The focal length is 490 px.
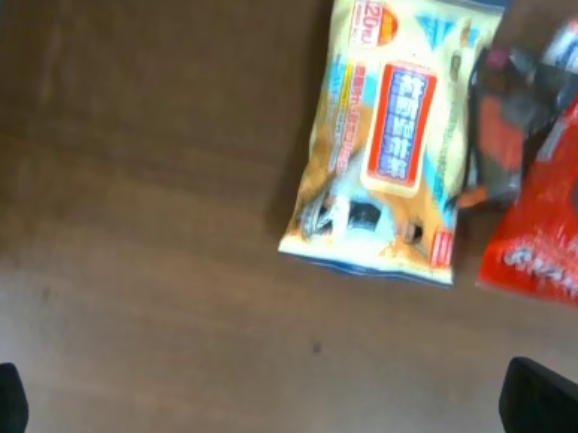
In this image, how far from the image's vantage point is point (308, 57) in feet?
1.273

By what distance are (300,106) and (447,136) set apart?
0.114m

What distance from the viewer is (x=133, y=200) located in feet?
1.234

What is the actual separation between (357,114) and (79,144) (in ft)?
0.705

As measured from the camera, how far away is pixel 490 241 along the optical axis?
36.5 centimetres

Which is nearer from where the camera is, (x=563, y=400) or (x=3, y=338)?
(x=563, y=400)

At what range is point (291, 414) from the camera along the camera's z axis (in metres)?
0.385

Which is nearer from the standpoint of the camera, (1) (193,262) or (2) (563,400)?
(2) (563,400)

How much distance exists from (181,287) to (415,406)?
21.1 centimetres

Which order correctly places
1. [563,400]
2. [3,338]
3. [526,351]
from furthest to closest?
[526,351] > [3,338] > [563,400]

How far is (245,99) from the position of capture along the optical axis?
384mm

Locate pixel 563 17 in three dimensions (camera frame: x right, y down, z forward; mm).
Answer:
(225, -164, 405)

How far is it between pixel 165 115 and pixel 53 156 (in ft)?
0.305

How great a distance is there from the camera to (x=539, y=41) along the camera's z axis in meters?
0.402

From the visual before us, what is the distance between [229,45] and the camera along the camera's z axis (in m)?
0.383

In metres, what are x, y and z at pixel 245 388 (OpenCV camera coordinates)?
(-0.035, 0.137, 0.382)

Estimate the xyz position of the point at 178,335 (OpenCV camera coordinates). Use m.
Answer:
(-0.087, 0.093, 0.378)

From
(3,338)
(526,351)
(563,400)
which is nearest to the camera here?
(563,400)

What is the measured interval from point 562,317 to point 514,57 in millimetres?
212

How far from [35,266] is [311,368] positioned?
0.760 ft

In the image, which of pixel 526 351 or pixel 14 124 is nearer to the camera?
pixel 14 124

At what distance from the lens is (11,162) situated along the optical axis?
1.208ft

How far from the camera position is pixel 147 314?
1.235 ft
